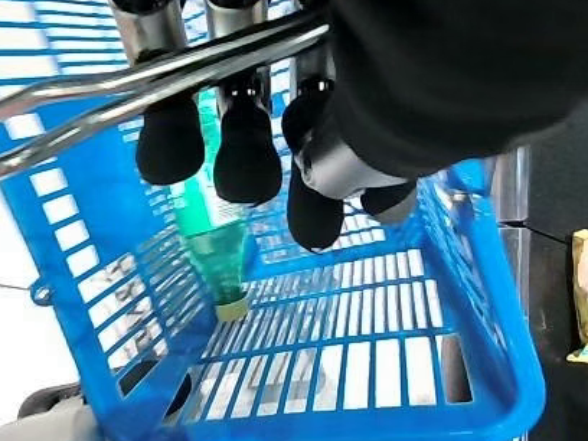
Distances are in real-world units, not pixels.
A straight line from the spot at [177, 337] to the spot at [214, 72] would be 30.5 centimeters long.
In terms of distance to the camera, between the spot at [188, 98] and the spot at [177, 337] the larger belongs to the spot at [177, 337].
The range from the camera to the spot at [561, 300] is 67.8 centimeters.
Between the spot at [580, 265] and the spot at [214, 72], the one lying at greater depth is the spot at [580, 265].
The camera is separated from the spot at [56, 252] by 27.8 centimeters.
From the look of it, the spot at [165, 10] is 11.0 centimeters from the camera.
